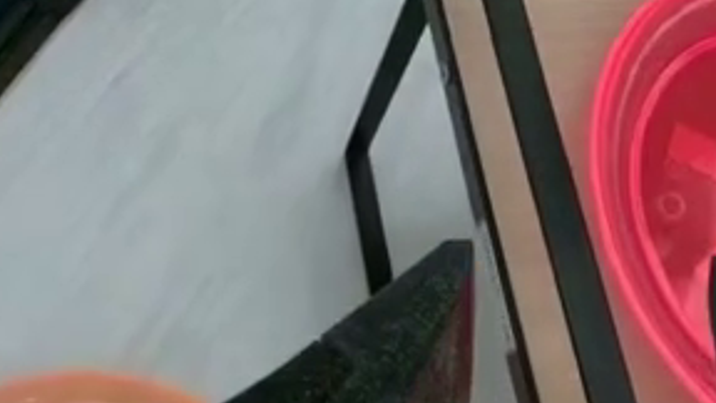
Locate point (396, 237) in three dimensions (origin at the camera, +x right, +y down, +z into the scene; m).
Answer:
(0.018, 0.015, 0.355)

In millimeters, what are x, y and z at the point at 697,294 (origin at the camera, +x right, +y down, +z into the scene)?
(88, 25, 200)

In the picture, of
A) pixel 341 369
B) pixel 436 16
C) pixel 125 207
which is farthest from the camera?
pixel 125 207

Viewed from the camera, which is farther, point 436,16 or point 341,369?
point 436,16

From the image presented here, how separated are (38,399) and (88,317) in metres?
0.032

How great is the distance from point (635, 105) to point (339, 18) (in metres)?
0.203

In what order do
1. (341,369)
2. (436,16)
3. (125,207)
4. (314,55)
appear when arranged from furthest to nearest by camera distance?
(314,55) > (125,207) > (436,16) > (341,369)

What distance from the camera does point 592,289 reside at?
0.549 ft

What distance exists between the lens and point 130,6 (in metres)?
0.374

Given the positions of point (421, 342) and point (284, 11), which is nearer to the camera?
point (421, 342)

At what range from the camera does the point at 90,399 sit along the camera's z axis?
0.319 meters

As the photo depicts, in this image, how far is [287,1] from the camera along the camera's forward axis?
1.267ft

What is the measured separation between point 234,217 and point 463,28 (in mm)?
159

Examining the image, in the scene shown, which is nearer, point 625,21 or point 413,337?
point 413,337

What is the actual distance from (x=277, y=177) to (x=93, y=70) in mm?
90

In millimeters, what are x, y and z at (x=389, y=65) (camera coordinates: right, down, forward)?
(12, -49, 292)

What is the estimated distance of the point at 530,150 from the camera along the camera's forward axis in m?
0.177

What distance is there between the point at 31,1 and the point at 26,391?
16.6cm

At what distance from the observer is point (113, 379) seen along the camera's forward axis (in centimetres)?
32.0

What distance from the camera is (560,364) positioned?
192 millimetres

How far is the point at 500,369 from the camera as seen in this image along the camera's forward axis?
0.343 metres

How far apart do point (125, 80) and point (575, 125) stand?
0.217 metres

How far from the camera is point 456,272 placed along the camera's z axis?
0.311 feet
